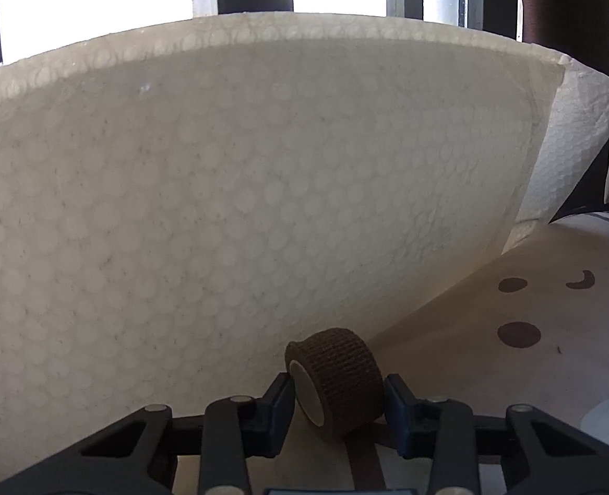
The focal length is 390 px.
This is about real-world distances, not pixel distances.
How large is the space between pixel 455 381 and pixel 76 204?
0.172m

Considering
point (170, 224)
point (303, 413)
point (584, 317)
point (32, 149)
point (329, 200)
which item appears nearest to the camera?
point (32, 149)

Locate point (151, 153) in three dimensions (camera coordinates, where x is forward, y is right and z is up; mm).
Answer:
(100, -42, 26)

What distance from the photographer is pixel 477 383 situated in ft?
0.541

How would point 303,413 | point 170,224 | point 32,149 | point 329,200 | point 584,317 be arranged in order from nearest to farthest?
point 32,149
point 170,224
point 329,200
point 303,413
point 584,317

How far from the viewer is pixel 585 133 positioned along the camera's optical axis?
0.238m

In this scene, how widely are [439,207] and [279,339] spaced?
0.323 feet

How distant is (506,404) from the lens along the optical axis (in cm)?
15.0

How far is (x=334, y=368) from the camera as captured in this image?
130 millimetres

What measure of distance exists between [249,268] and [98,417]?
78 millimetres

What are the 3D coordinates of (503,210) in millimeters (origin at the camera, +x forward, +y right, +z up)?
(232, 130, 27)

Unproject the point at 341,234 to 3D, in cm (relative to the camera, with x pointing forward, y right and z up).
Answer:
(14.9, 1.4, 0.5)

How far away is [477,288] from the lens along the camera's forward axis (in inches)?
9.18

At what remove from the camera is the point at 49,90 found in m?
0.084

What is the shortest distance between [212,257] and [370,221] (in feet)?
0.220

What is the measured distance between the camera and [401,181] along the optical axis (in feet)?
0.512

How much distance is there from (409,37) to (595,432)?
0.192 m

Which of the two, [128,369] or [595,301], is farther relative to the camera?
[595,301]

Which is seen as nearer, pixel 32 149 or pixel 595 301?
pixel 32 149

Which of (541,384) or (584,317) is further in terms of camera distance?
(584,317)

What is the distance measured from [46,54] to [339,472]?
176 millimetres

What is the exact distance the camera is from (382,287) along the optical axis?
18.5 centimetres

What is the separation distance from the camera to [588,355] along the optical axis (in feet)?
0.535
